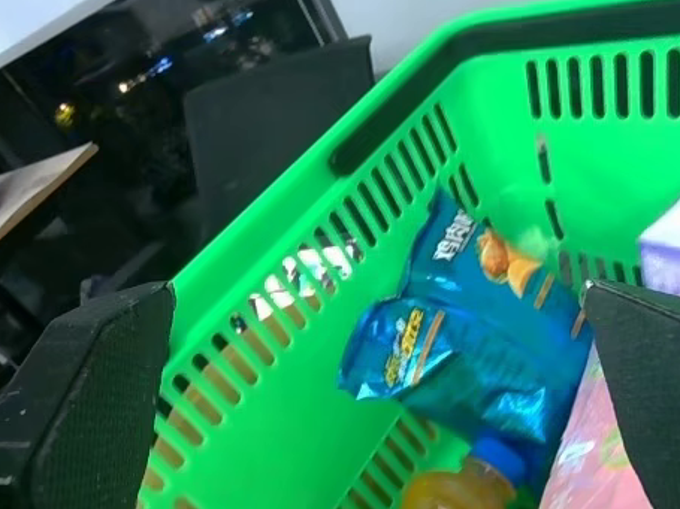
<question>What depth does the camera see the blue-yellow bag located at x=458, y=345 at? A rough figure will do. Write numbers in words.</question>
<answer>twelve inches</answer>
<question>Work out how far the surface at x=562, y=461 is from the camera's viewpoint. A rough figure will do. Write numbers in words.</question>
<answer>ten inches</answer>
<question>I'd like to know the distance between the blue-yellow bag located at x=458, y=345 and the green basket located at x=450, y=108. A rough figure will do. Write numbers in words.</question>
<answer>six inches</answer>
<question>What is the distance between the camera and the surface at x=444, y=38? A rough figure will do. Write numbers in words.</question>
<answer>fourteen inches</answer>
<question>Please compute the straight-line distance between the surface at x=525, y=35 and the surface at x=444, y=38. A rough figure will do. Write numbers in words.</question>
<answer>two inches</answer>
